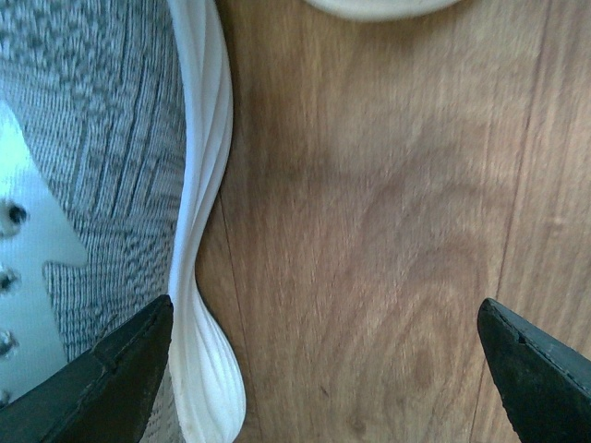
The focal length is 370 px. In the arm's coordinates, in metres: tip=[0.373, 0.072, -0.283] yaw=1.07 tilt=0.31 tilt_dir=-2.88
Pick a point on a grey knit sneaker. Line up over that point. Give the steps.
Grey knit sneaker: at (115, 94)
Where the gripper would land: (341, 249)
Error right in the picture ≈ -0.050 m
Error up in the picture ≈ 0.055 m
Picture right, in the arm's axes = (cos(yaw), sin(yaw)) = (cos(1.07), sin(1.07)) = (0.480, 0.877)
Picture up, in the arm's axes = (-sin(yaw), cos(yaw)) = (-0.877, 0.480)
Move = error right × picture right + error up × picture up = -0.050 × (0.480, 0.877) + 0.055 × (-0.877, 0.480) = (-0.072, -0.017) m
Goal = tip + move = (0.373, 0.072) + (-0.072, -0.017) = (0.301, 0.055) m
Distance to move = √((-0.072)² + (-0.017)²) = 0.074 m
Lined up to begin with (within 0.02 m)? 0.074 ≥ 0.02, so no
